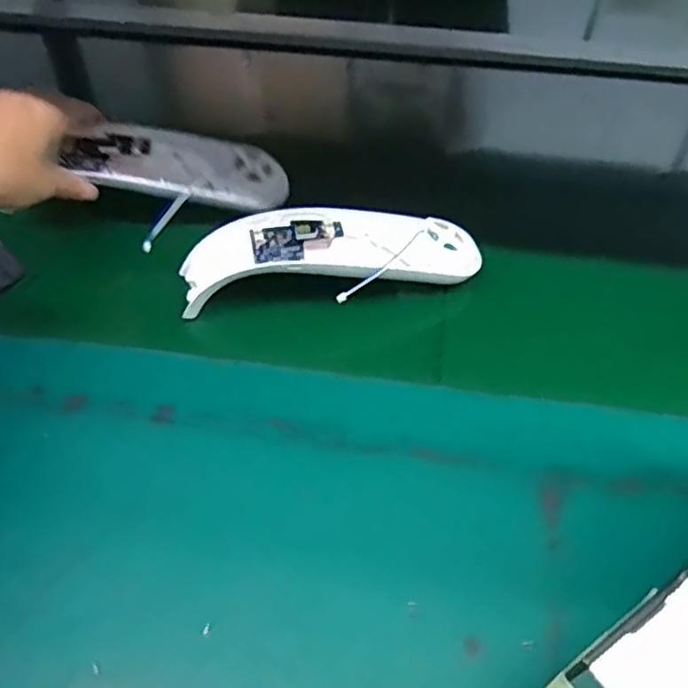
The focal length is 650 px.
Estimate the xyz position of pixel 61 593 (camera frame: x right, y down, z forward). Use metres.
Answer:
(-0.135, 0.119, 0.312)

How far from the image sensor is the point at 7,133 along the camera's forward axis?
374 millimetres

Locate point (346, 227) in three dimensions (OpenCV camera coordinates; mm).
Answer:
(1, -77, 434)

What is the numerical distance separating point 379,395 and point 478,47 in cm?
50.7

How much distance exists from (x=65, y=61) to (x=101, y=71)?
138mm

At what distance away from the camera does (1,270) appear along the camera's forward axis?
1.212ft

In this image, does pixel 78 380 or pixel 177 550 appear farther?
pixel 78 380

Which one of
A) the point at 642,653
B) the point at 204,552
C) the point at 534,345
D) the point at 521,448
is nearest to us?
the point at 642,653

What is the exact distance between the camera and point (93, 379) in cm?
38.6

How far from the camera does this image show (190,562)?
323 millimetres

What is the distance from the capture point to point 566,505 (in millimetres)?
339

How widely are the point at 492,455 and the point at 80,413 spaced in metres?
0.234

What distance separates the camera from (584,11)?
91.8 cm

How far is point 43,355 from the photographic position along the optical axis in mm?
390

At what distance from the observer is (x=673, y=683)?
0.829ft

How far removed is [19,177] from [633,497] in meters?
0.380

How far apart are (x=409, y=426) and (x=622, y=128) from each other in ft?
5.017

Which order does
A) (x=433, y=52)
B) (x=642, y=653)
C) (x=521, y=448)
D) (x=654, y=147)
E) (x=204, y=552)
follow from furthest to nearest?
(x=654, y=147), (x=433, y=52), (x=521, y=448), (x=204, y=552), (x=642, y=653)

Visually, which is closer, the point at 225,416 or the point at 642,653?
the point at 642,653

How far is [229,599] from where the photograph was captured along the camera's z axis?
1.014ft

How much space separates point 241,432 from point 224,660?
117 mm

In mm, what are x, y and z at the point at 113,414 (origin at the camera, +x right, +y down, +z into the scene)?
(-132, 40, 375)

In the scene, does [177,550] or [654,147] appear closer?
[177,550]
